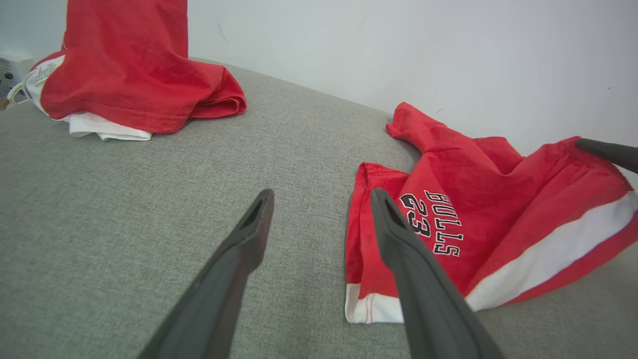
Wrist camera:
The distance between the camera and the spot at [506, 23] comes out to 49.7 cm.
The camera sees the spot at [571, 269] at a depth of 18.2 cm.
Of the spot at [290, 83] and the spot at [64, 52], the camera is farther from the spot at [290, 83].
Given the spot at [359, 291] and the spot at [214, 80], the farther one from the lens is the spot at [214, 80].
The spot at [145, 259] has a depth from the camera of 14.1 cm.
